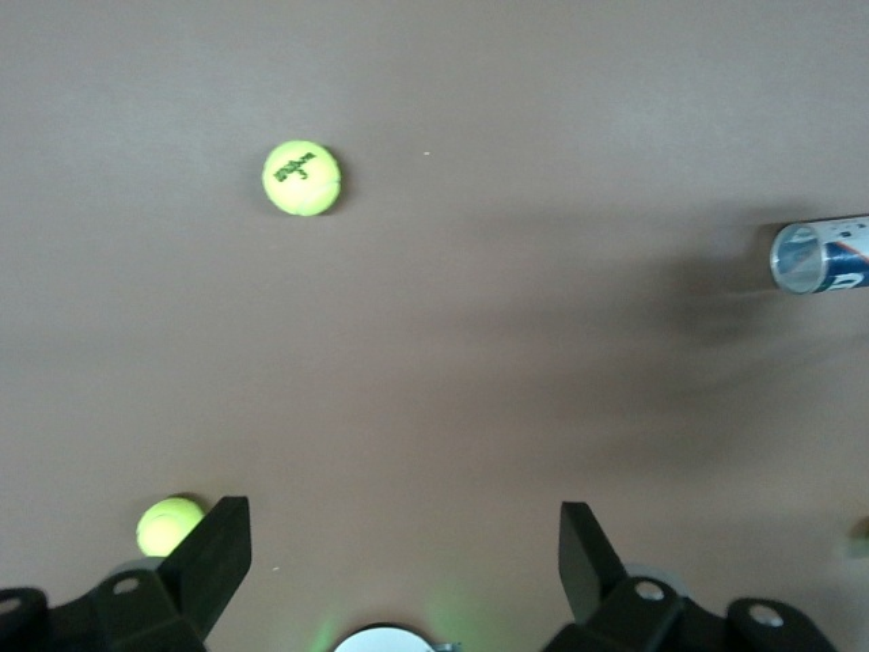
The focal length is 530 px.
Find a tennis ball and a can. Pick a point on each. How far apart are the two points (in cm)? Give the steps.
Tennis ball: pixel (300, 170), depth ≈ 46.6 cm
Can: pixel (816, 257), depth ≈ 53.0 cm
Offset across the image ≈ 51.1 cm
Depth offset = 53.0 − 46.6 = 6.4 cm
Total distance = √(offset across the image² + depth offset²) = √(51.1² + 6.4²) = 51.5 cm
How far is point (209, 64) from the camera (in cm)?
48.8
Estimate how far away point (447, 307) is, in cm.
57.5
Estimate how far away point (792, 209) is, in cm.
57.5
